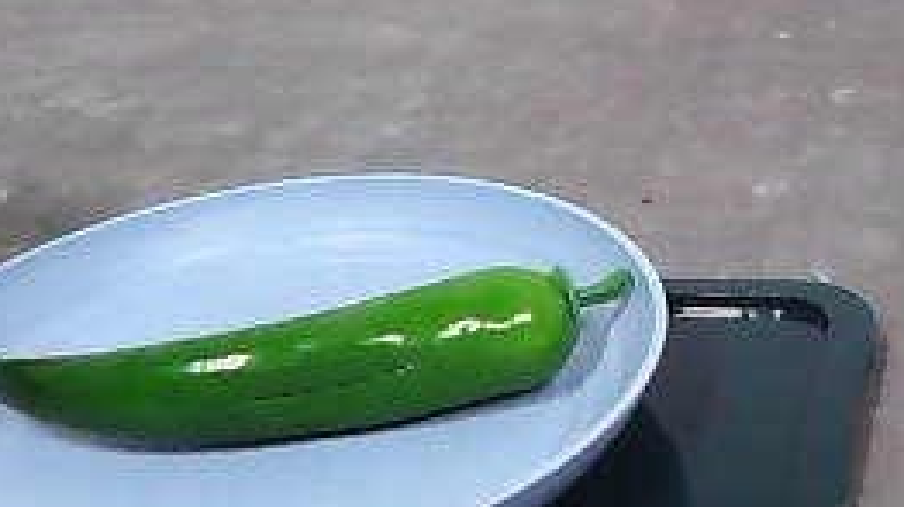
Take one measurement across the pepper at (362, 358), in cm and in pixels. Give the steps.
True size ≈ 13.6 cm
Opposite edges: (28, 413), (576, 324)
Apparent size = √((576 - 28)² + (413 - 324)²) = 555 px
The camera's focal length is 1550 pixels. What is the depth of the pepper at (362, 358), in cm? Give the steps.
Distance = focal length · true size / apparent size = 1550 · 13.6 / 555 = 38.0 cm
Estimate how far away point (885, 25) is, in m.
0.62
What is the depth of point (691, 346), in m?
0.42
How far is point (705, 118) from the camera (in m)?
0.56
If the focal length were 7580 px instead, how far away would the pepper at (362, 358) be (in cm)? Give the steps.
Distance = focal length · true size / apparent size = 7580 · 13.6 / 555 = 185.7 cm
